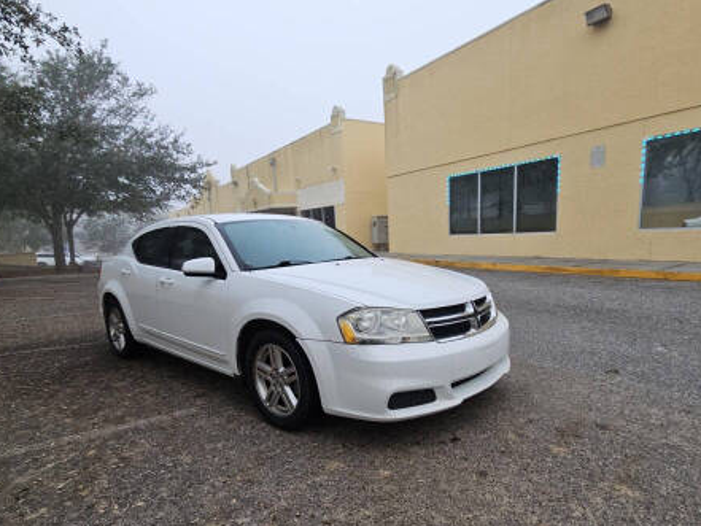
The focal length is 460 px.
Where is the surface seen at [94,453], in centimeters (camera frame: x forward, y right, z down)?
(291, -165, 123)

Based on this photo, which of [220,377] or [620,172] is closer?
[220,377]

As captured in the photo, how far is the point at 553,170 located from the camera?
43.0ft

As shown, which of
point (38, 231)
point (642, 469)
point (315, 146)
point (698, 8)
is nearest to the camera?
point (642, 469)

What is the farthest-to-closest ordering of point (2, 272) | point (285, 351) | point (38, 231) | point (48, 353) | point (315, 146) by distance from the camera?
point (38, 231) → point (315, 146) → point (2, 272) → point (48, 353) → point (285, 351)

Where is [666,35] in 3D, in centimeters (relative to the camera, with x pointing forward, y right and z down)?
(1062, 701, -499)

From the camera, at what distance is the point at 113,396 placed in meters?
3.96

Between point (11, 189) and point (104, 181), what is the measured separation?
3339 mm

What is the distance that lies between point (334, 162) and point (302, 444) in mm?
22608

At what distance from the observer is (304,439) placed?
117 inches

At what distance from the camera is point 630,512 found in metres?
2.07

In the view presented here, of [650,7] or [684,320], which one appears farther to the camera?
[650,7]

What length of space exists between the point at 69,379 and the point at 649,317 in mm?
6806

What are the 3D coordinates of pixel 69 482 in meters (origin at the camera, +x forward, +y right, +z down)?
(2.58, -1.61, 1.26)

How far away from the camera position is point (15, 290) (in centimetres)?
1330

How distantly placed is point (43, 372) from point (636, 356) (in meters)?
5.95

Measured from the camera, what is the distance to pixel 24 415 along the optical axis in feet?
11.9

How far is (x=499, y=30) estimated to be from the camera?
47.4ft

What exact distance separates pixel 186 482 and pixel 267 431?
2.25ft

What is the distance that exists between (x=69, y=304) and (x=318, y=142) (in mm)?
18193

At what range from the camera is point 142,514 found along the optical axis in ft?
7.37

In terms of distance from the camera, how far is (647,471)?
240 centimetres

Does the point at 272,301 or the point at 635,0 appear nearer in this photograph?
the point at 272,301
